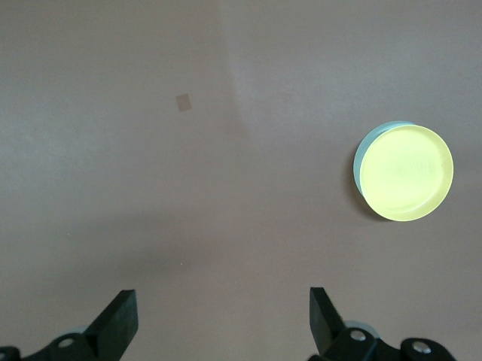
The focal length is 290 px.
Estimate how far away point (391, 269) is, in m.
0.613
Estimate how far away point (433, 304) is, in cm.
62.6
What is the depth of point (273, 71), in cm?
55.4
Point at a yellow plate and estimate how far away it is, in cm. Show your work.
Pixel: (407, 165)
Endpoints: (406, 125), (406, 220)
Apparent size = 220 - 125 = 95 px
Physical size: about 18.9 cm
Depth = focal length * physical size / apparent size = 290 * 18.9 / 95 = 57.7 cm
